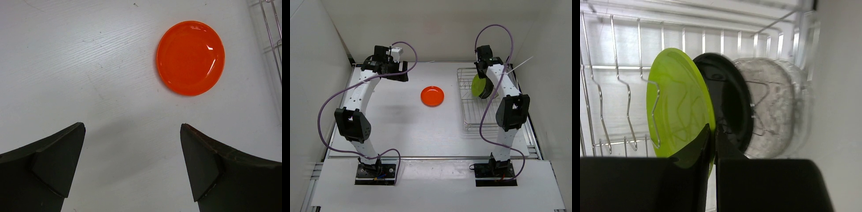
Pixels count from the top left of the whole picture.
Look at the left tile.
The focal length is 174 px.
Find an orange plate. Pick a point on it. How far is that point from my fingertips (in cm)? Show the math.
Where the fingertips would meet: at (131, 127), depth ≈ 14.9 cm
Orange plate: at (190, 57), depth ≈ 36.4 cm
Ahead = object depth − fingertip depth = 36.4 − 14.9 = 21.5 cm
Right of the fingertips ≈ 11.7 cm
Down from the fingertips ≈ -12.1 cm
Distance = √(ahead² + right² + down²) = √(21.5² + 11.7² + (-12.1)²) = 27.3 cm
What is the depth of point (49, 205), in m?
0.09
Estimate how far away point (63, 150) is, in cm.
11.1
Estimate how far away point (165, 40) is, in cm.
34.7
